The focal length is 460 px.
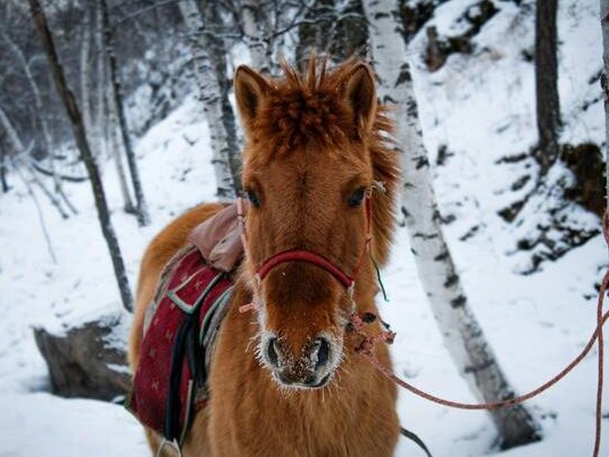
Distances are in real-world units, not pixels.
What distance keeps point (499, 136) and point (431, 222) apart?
21.8 feet

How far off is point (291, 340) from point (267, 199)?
0.58 meters

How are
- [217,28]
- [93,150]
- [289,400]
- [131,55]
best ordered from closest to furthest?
[289,400] → [217,28] → [93,150] → [131,55]

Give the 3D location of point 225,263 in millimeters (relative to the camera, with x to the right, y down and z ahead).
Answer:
(-473, 208, 2727)

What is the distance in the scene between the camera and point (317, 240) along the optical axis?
1686 millimetres

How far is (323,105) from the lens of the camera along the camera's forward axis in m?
1.93

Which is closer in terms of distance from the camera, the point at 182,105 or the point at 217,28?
the point at 217,28

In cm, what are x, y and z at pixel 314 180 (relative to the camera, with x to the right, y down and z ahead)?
(4, -18, 174)

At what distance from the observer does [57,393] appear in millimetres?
6979

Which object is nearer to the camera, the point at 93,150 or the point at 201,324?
the point at 201,324

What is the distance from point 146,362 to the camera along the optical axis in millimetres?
2904

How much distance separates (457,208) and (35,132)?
756 inches

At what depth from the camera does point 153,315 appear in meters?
3.12

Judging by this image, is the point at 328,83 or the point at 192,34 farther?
the point at 192,34

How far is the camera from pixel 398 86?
3.81m

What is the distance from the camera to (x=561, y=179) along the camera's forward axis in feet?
21.5

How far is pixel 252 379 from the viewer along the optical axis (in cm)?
205

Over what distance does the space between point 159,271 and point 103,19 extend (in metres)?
10.3

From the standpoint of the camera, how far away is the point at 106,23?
11.2 meters

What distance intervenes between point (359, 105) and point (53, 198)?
19.0 meters

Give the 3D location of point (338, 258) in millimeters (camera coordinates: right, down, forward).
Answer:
(129, 116, 1745)

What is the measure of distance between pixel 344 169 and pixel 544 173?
699cm

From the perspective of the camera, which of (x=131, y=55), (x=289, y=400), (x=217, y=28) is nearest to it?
(x=289, y=400)
